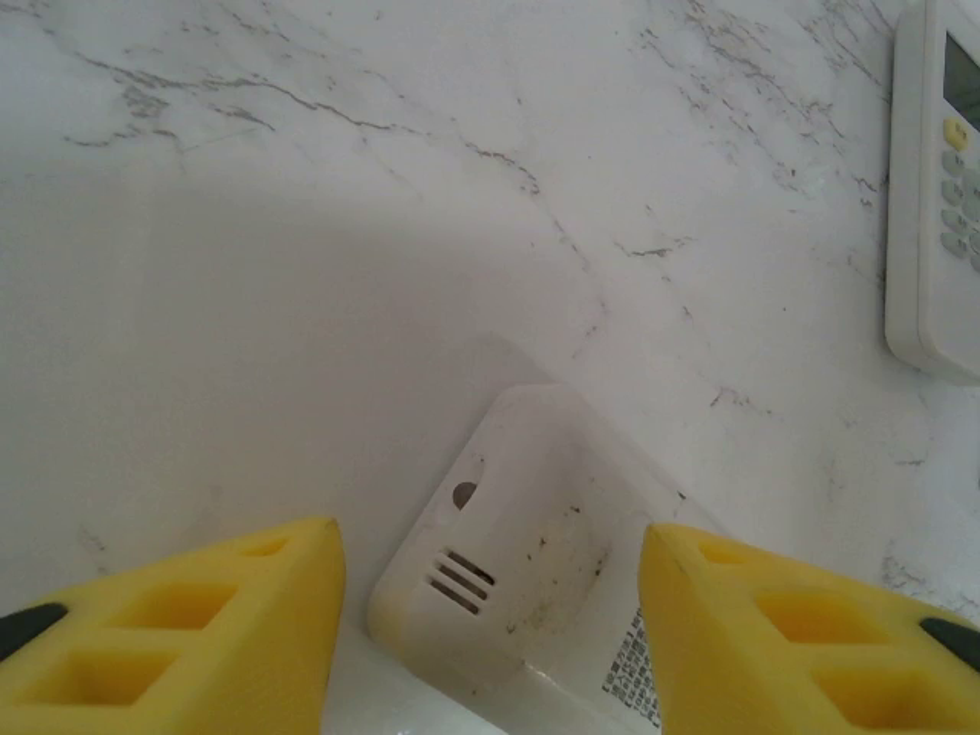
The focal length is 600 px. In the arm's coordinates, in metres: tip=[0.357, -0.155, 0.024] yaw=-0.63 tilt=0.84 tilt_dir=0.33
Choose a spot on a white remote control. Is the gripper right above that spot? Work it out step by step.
White remote control: at (529, 574)
Going straight down, the gripper lands at: (494, 551)
Offset right in the picture ≈ 0.005 m
Offset up in the picture ≈ -0.003 m
Picture right, in the arm's axes = (cos(yaw), sin(yaw)) = (cos(-0.63), sin(-0.63)) = (0.808, -0.589)
Picture up, in the arm's axes = (-sin(yaw), cos(yaw)) = (0.589, 0.808)
Move = offset right · picture right + offset up · picture up = 0.005 · (0.808, -0.589) + (-0.003) · (0.589, 0.808) = (0.002, -0.005) m
Target = tip + move = (0.357, -0.155) + (0.002, -0.005) = (0.359, -0.160) m
Distance to move = √(0.002² + (-0.005)²) = 0.005 m
Lined up (within 0.02 m)? 0.005 < 0.02, so yes
